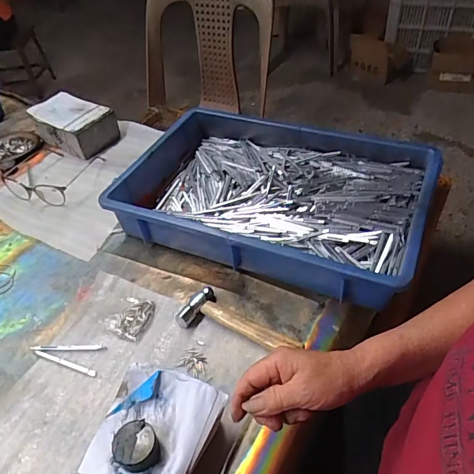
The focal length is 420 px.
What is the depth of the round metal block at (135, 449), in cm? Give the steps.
Edges: (135, 419), (135, 472)
Physical size ≈ 4.8 cm
Size in pixels = 472 - 419 = 53 px
Distance from the camera = focal length × physical size / size in pixels = 420 × 4.8 / 53 = 38.0 cm
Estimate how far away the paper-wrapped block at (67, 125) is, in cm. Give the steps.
Edges: (29, 107), (119, 139)
Physical size ≈ 19.8 cm
Size in pixels = √((119 - 29)² + (139 - 107)²) = 96 px
Distance from the camera = focal length × physical size / size in pixels = 420 × 19.8 / 96 = 86.6 cm
